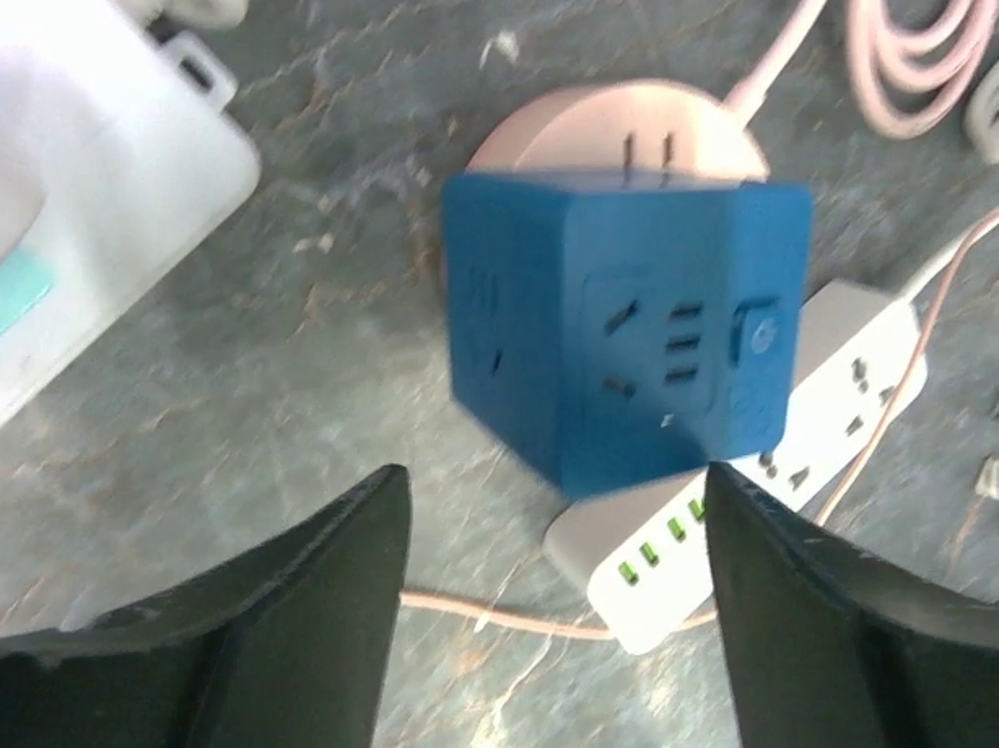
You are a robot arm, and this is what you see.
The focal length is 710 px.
Would it be incorrect to say the white power strip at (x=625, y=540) sits farther from the lens than the blue cube socket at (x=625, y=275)?
no
Would the blue cube socket need a longer hook than the white power strip to pull it in to the camera?
no
In a top-to-bottom list of what's in the photo, would the white power strip be placed after the blue cube socket?
yes
